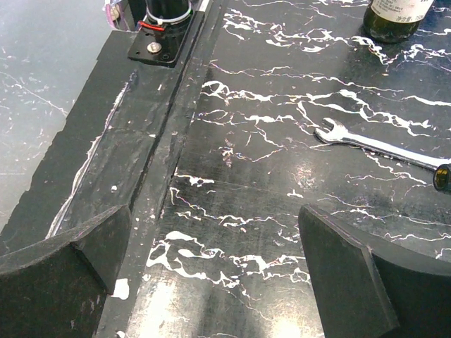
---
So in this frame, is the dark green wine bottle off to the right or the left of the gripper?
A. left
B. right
B. right
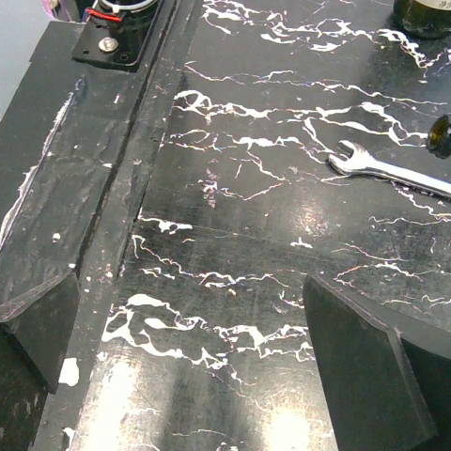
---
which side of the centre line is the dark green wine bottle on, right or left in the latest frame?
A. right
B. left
A. right
